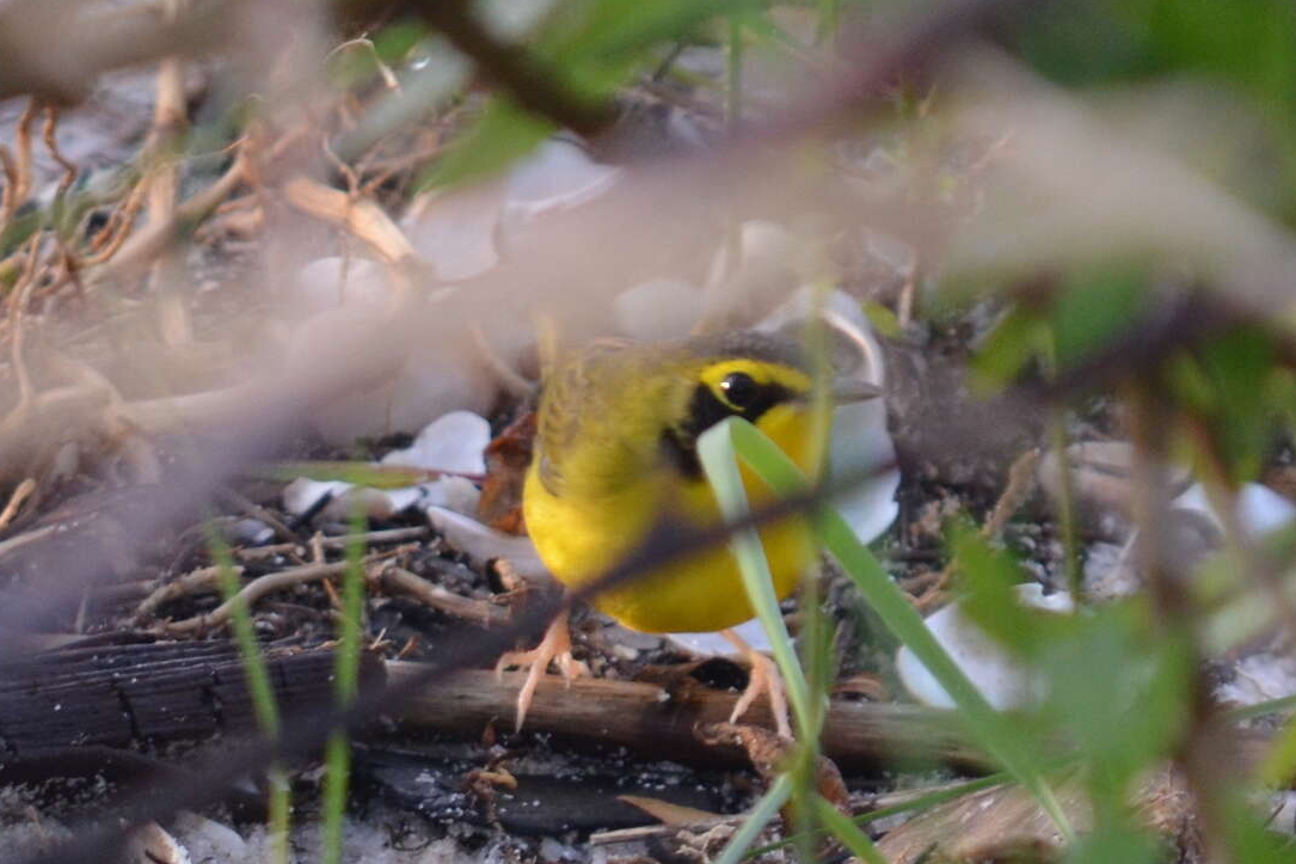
[INFO] longest extent of the white shell fragment at column 418, row 453: 4 centimetres
[INFO] dist the white shell fragment at column 418, row 453 to the weathered driftwood at column 146, row 715: 12 centimetres
[INFO] the yellow bird est. width: 6 centimetres
